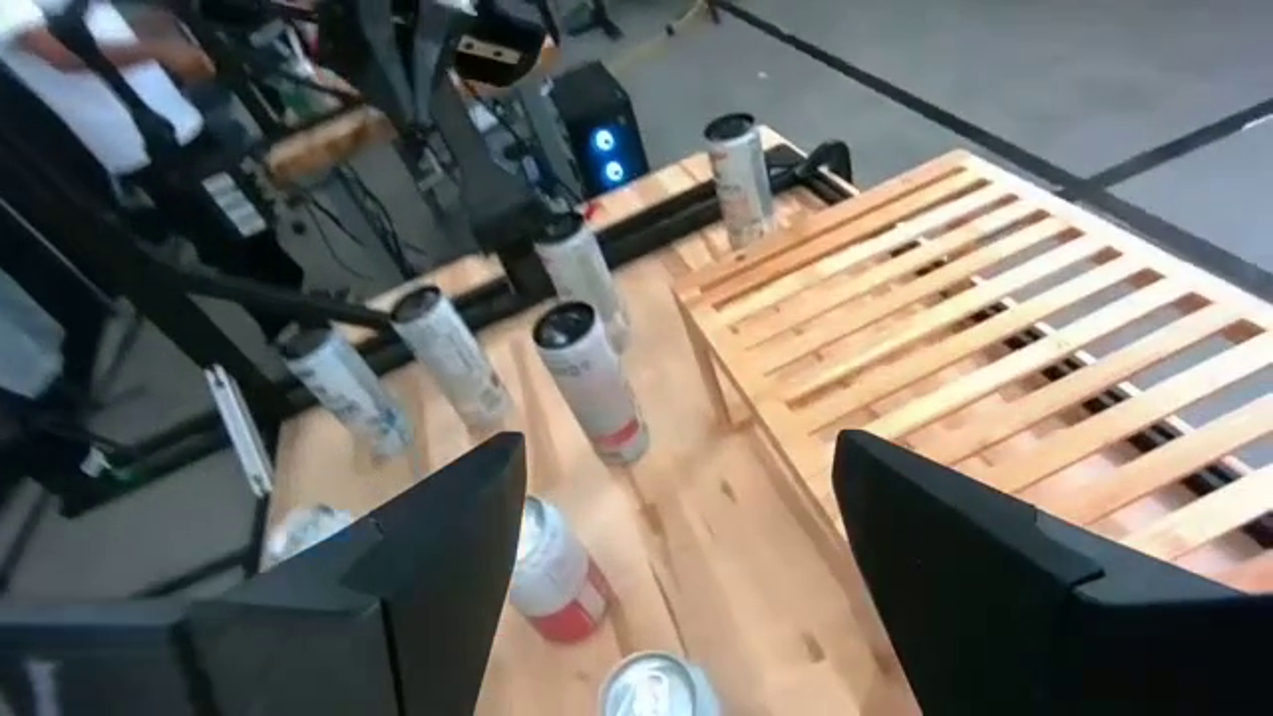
Query: If the tall can at column 430, row 327 were pushed straight away from the silver can at column 657, row 685, which way would it move from the camera's view, right or left?
Result: left
Query: If this photo were flipped left to right, would the silver can at column 657, row 685 appear to the right or left of the tall can at column 430, row 327?
Result: left
Query: With only the camera's flash as light, would the silver can at column 657, row 685 receive more flash light than the tall can at column 430, row 327?
Result: yes
